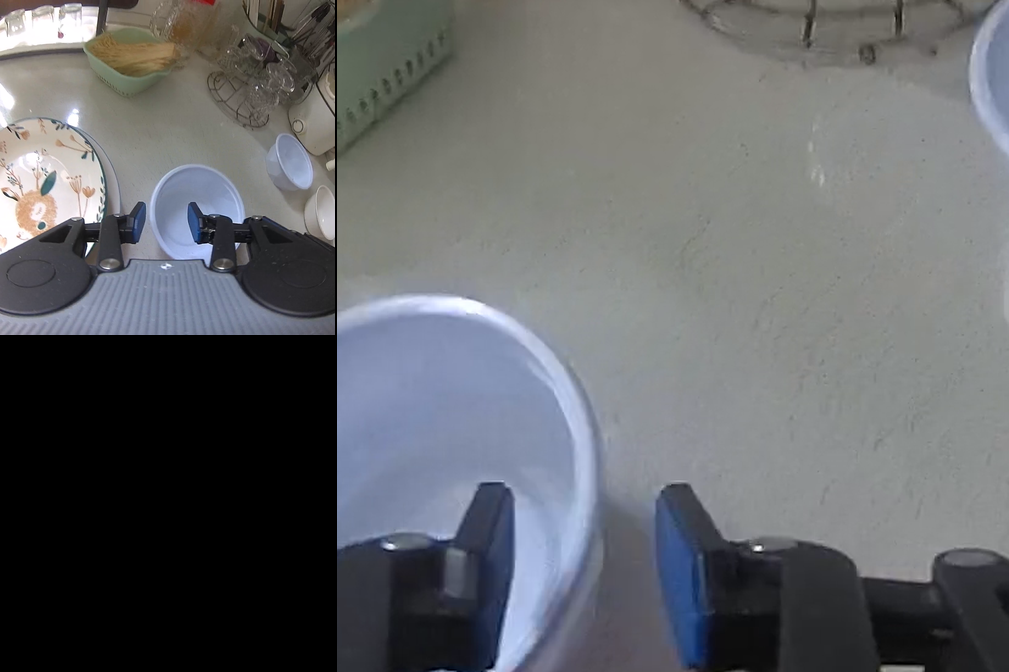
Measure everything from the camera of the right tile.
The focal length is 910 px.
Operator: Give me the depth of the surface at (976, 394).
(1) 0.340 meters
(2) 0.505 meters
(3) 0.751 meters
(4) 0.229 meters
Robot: 4
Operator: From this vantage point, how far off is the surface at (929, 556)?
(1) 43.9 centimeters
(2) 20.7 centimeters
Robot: 2
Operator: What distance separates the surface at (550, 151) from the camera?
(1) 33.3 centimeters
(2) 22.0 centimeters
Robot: 1
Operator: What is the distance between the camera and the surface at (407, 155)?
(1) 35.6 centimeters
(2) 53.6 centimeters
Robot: 1
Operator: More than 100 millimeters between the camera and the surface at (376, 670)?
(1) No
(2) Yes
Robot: 1
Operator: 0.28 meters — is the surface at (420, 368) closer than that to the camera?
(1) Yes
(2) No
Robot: 1
